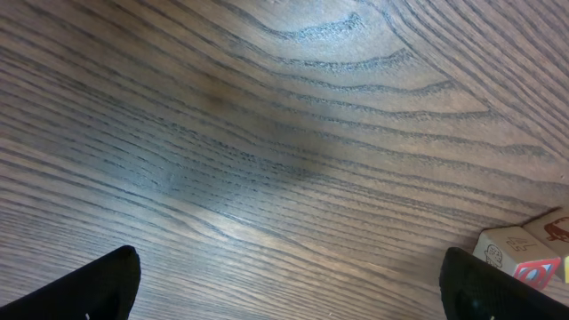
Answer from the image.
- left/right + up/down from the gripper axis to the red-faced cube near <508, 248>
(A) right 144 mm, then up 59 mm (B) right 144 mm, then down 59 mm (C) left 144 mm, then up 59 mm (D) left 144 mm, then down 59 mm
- B
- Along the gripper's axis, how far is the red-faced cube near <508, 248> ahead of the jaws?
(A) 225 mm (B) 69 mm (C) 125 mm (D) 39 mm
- B
